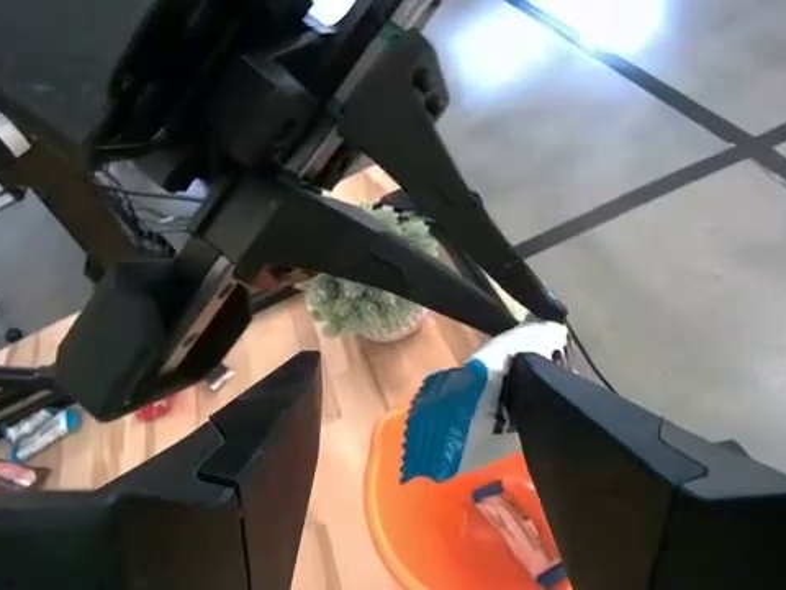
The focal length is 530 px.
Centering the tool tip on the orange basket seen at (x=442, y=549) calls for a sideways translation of 3 cm right.
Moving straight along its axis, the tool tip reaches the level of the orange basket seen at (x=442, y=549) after 19 cm.
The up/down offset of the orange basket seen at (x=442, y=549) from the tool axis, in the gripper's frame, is 25 cm down.
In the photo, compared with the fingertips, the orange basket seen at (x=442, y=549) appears lower.
